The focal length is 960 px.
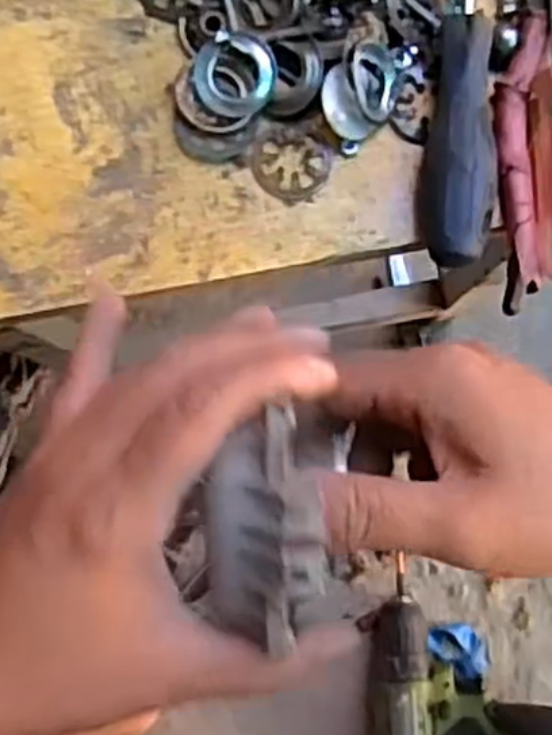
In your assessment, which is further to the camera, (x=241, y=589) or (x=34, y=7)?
(x=34, y=7)

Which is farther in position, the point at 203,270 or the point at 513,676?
the point at 513,676

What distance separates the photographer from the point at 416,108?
39.7cm

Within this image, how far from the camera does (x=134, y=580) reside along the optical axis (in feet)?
0.931

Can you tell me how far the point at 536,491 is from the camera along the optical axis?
0.275m

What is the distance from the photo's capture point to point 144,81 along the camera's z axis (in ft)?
1.308

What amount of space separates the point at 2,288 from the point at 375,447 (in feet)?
0.529

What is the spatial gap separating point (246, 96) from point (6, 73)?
96 mm

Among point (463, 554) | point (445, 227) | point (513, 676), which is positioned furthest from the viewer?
point (513, 676)

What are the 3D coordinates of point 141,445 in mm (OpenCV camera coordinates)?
(-38, 22, 282)

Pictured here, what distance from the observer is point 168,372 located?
292 mm

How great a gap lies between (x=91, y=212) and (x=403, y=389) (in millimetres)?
164

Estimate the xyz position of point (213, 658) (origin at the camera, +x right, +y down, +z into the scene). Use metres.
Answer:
(-0.018, 0.089, 0.294)

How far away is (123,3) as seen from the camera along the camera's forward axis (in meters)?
0.401

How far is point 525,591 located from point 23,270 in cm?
57.6

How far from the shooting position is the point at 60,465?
29.7 centimetres

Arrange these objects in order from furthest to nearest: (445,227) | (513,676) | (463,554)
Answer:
(513,676) > (445,227) > (463,554)

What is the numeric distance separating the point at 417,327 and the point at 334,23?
461 mm

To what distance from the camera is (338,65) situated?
0.379 meters

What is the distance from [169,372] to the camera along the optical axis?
292 millimetres

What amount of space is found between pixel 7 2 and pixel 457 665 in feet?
2.053

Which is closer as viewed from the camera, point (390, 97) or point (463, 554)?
point (463, 554)

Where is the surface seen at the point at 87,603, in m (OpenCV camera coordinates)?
(-0.053, 0.067, 0.281)
